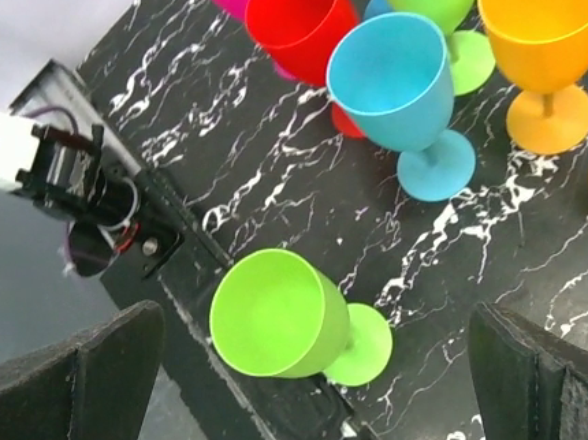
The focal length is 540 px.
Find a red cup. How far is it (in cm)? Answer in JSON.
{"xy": [298, 8], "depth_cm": 45.7}
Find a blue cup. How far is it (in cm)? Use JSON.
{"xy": [390, 79], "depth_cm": 43.0}
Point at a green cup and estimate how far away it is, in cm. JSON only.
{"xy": [281, 320], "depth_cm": 39.8}
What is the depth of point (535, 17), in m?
0.395
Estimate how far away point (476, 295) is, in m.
0.464
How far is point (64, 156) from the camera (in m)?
0.523
